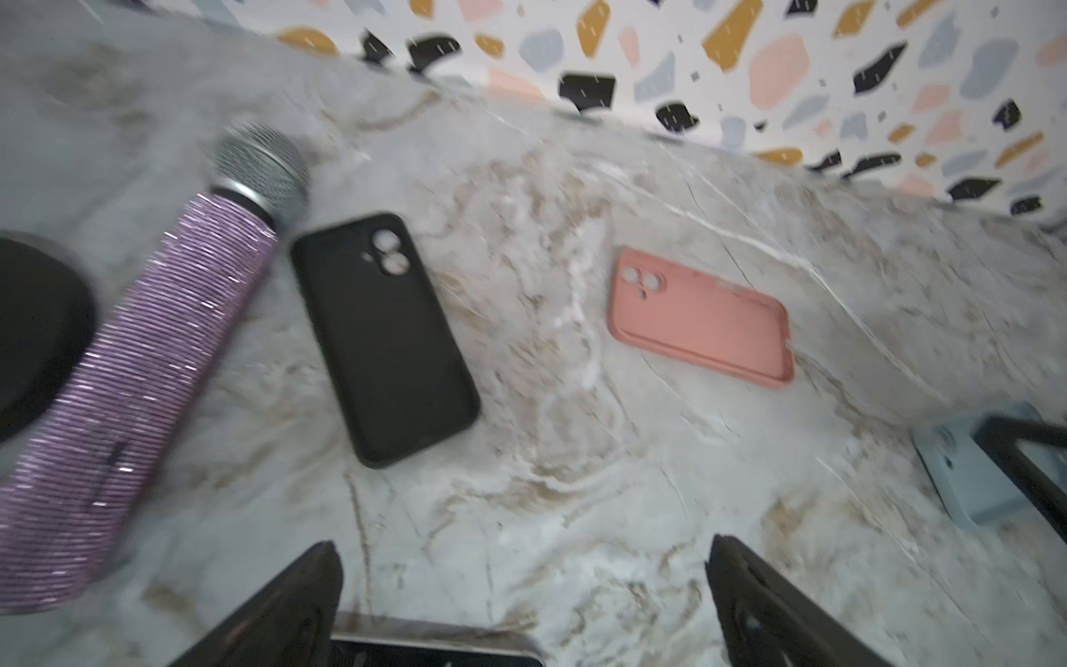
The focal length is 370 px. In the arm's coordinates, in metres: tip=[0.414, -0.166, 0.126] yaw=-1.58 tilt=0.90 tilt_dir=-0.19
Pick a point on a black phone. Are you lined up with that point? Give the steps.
Black phone: pixel (402, 378)
Spot straight below the gripper: (471, 546)
Error right in the image ≈ -0.046 m
Error up in the image ≈ 0.085 m
Image right, in the arm's axes = (cos(yaw), sin(yaw)) = (cos(-1.58), sin(-1.58)) = (-0.009, -1.000)
Image up, in the arm's axes = (-sin(yaw), cos(yaw)) = (1.000, -0.009)
Move = error right × image right + error up × image up = -0.046 × (-0.009, -1.000) + 0.085 × (1.000, -0.009) = (0.085, 0.045) m
New position = tip + move = (0.414, -0.166) + (0.085, 0.045) = (0.499, -0.121) m
Length of the move = √(0.085² + 0.045²) = 0.096 m
Lined up (within 0.02 m)? 0.096 ≥ 0.02, so no
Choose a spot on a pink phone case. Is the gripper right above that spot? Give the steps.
Pink phone case: pixel (687, 315)
Spot straight below the gripper: (471, 546)
Error right in the image ≈ 0.159 m
Error up in the image ≈ 0.147 m
Image right, in the arm's axes = (cos(yaw), sin(yaw)) = (cos(-1.58), sin(-1.58)) = (-0.009, -1.000)
Image up, in the arm's axes = (-sin(yaw), cos(yaw)) = (1.000, -0.009)
Move = error right × image right + error up × image up = 0.159 × (-0.009, -1.000) + 0.147 × (1.000, -0.009) = (0.146, -0.160) m
New position = tip + move = (0.414, -0.166) + (0.146, -0.160) = (0.560, -0.326) m
Length of the move = √(0.146² + (-0.160)²) = 0.217 m
Lined up (within 0.02 m)? 0.217 ≥ 0.02, so no
